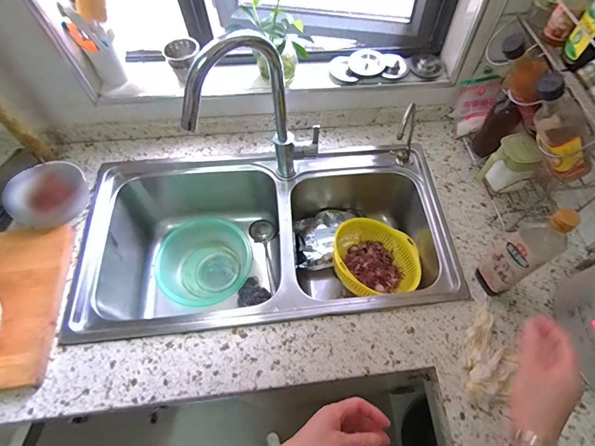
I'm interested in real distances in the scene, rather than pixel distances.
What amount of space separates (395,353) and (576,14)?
2.090ft

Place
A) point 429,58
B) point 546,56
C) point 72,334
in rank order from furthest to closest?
point 429,58, point 72,334, point 546,56

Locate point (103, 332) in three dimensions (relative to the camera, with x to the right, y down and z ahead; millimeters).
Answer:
(-335, 191, 657)

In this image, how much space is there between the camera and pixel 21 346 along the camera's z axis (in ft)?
2.068

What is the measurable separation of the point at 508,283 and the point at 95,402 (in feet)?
2.350

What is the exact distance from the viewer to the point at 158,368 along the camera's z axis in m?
0.626

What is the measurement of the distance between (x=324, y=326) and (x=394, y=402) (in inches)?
28.57

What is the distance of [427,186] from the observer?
779mm

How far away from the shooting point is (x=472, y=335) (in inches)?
23.72

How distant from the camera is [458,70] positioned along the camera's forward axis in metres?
0.777

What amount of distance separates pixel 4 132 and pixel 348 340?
0.876 m

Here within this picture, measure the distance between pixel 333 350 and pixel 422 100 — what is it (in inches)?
24.35

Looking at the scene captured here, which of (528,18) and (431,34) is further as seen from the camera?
(431,34)

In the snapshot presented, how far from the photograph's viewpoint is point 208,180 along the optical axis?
2.941ft

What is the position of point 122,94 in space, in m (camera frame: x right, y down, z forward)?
(-0.376, -0.281, 0.813)

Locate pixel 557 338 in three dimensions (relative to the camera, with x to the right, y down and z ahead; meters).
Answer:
(0.306, 0.137, 0.388)

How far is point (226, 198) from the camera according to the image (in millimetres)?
975

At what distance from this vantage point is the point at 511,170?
2.188 feet

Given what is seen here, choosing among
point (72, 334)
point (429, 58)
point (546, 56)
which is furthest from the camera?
point (429, 58)

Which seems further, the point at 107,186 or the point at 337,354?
the point at 107,186

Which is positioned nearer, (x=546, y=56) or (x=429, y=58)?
(x=546, y=56)

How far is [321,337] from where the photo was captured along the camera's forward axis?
25.03 inches

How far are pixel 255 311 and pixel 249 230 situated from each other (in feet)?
0.989
